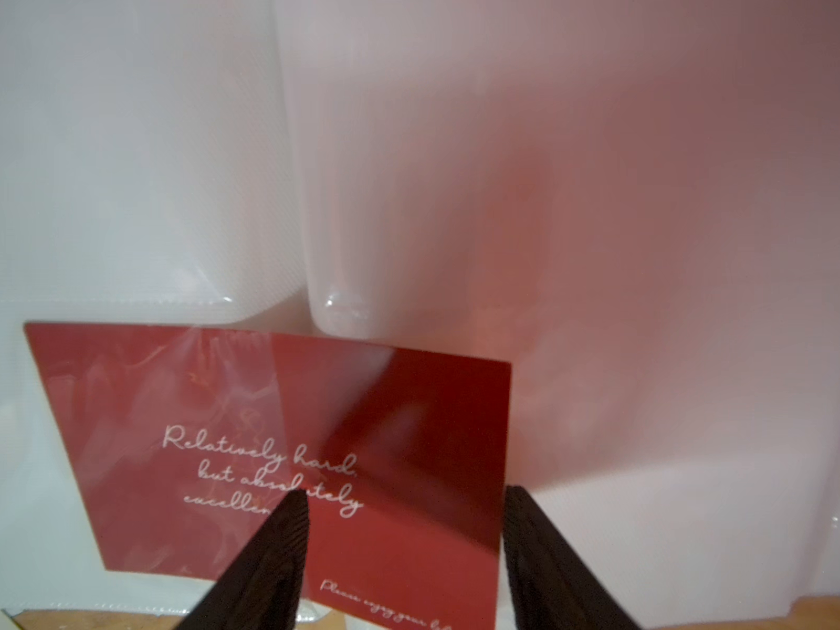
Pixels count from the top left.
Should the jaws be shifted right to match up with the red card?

Nope

